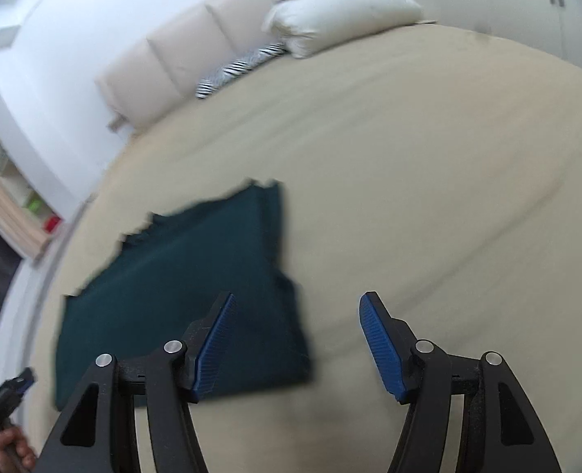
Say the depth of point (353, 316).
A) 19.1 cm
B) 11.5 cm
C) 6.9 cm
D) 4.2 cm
A) 19.1 cm
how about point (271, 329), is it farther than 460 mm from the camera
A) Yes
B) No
B) No
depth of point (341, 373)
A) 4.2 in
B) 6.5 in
B) 6.5 in
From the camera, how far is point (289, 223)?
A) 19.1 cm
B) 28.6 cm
B) 28.6 cm
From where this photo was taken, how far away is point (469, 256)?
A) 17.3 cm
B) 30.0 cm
A) 17.3 cm
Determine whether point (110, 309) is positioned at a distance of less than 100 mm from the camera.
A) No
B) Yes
A) No
